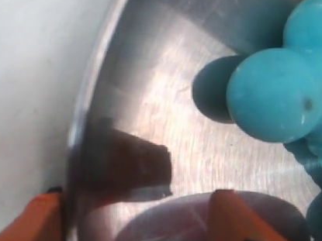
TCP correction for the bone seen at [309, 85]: Right: 2 in and up: 2 in.
